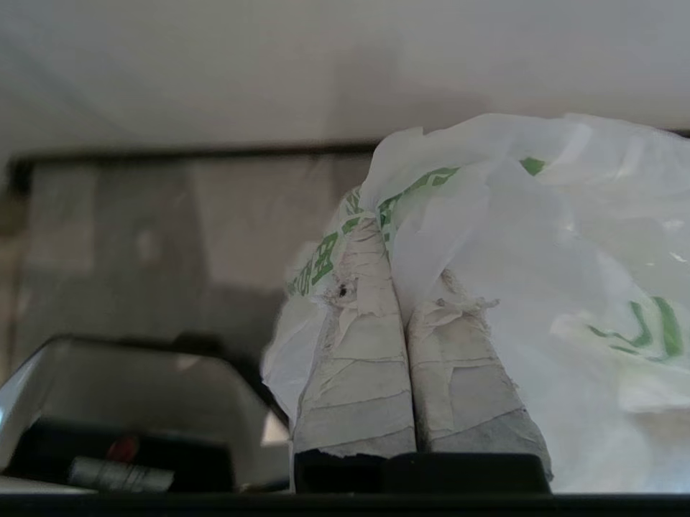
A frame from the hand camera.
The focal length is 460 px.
* **the spot at (x=7, y=321) camera depth (cm):** 87.3
* **3D dist the spot at (x=490, y=76) to the spot at (x=264, y=446) (cm):** 53.2
* **farthest of the spot at (x=356, y=121) and the spot at (x=543, y=87):** spot at (x=356, y=121)
* **depth diff the spot at (x=205, y=230) - the spot at (x=490, y=76) (cm):** 27.5
* **the spot at (x=164, y=227) depth (cm):** 86.1
* **viewer distance to the spot at (x=264, y=446) (cm):** 55.9
